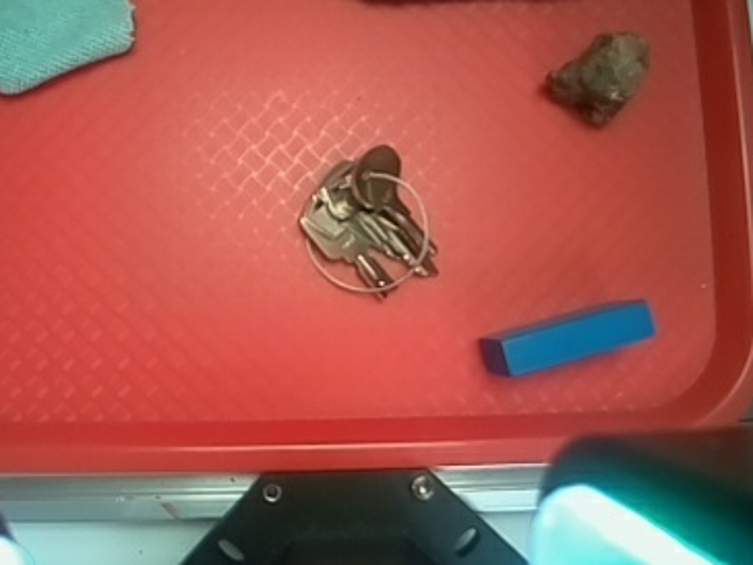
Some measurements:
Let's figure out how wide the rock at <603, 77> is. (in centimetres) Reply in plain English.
To grasp the rock at <603, 77>, the gripper must open about 3.8 cm.
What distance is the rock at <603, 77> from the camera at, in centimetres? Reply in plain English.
By my estimate, the rock at <603, 77> is 27.1 cm from the camera.
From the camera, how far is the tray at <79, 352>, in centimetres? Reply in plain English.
The tray at <79, 352> is at a depth of 28.6 cm.
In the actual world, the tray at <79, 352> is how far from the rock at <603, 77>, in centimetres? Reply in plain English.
Taking depth into account, the tray at <79, 352> and the rock at <603, 77> are 24.3 cm apart.
